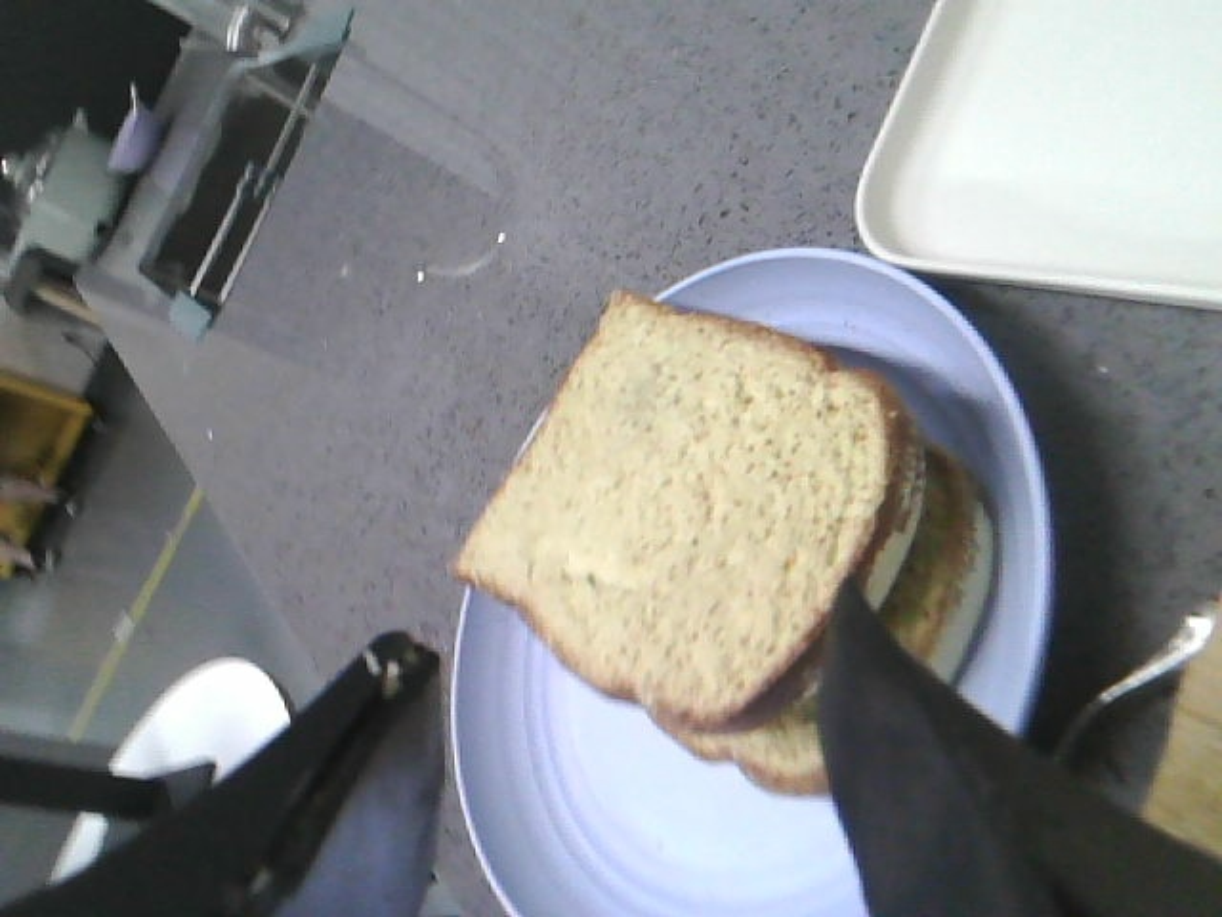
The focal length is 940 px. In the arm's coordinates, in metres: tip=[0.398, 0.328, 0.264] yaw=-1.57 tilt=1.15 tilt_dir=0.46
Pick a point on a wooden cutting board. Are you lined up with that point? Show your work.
Wooden cutting board: at (1186, 797)
Where the gripper would land if lowered vertically: (1113, 851)
Offset right in the picture ≈ 0.021 m
Offset up in the picture ≈ 0.004 m
Picture right, in the arm's axes = (cos(yaw), sin(yaw)) = (cos(-1.57), sin(-1.57)) = (0.001, -1.000)
Picture up, in the arm's axes = (-sin(yaw), cos(yaw)) = (1.000, 0.001)
Move = offset right × picture right + offset up × picture up = 0.021 × (0.001, -1.000) + 0.004 × (1.000, 0.001) = (0.004, -0.021) m
Goal = tip + move = (0.398, 0.328) + (0.004, -0.021) = (0.402, 0.307) m
Distance to move = √(0.004² + (-0.021)²) = 0.021 m
Lined up (within 0.02 m)? 0.021 ≥ 0.02, so no
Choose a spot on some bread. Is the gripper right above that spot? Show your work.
Bread: at (707, 478)
Where the gripper would land if lowered vertically: (1113, 851)
Offset right in the picture ≈ -0.054 m
Offset up in the picture ≈ 0.091 m
Picture right, in the arm's axes = (cos(yaw), sin(yaw)) = (cos(-1.57), sin(-1.57)) = (0.001, -1.000)
Picture up, in the arm's axes = (-sin(yaw), cos(yaw)) = (1.000, 0.001)
Move = offset right × picture right + offset up × picture up = -0.054 × (0.001, -1.000) + 0.091 × (1.000, 0.001) = (0.091, 0.054) m
Goal = tip + move = (0.398, 0.328) + (0.091, 0.054) = (0.489, 0.382) m
Distance to move = √(0.091² + 0.054²) = 0.106 m
Lined up (within 0.02 m)? 0.106 ≥ 0.02, so no
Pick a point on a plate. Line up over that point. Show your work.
Plate: at (596, 820)
Where the gripper would land if lowered vertically: (1113, 851)
Offset right in the picture ≈ -0.157 m
Offset up in the picture ≈ 0.030 m
Picture right, in the arm's axes = (cos(yaw), sin(yaw)) = (cos(-1.57), sin(-1.57)) = (0.001, -1.000)
Picture up, in the arm's axes = (-sin(yaw), cos(yaw)) = (1.000, 0.001)
Move = offset right × picture right + offset up × picture up = -0.157 × (0.001, -1.000) + 0.030 × (1.000, 0.001) = (0.030, 0.157) m
Goal = tip + move = (0.398, 0.328) + (0.030, 0.157) = (0.428, 0.485) m
Distance to move = √(0.030² + 0.157²) = 0.160 m
Lined up before moving (within 0.02 m)? 0.160 ≥ 0.02, so no
